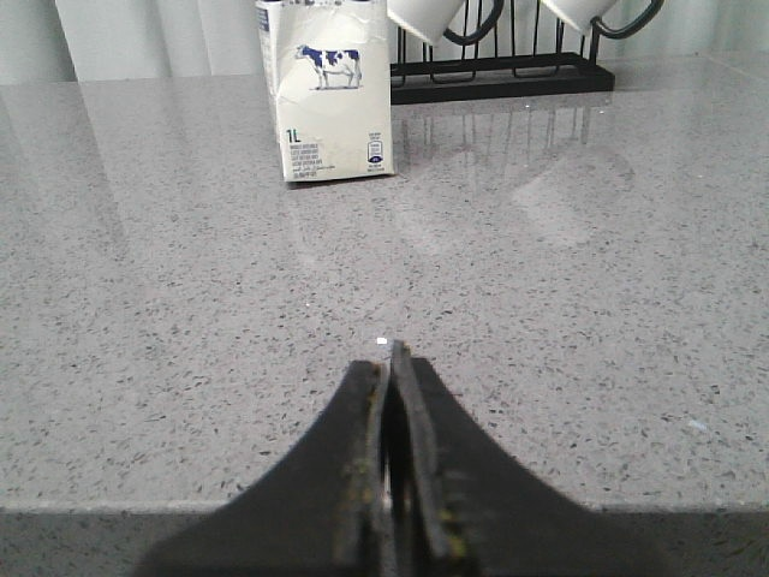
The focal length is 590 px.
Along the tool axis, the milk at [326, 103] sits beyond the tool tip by 283 millimetres.
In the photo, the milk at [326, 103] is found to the left of the gripper.
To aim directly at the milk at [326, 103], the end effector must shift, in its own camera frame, up.
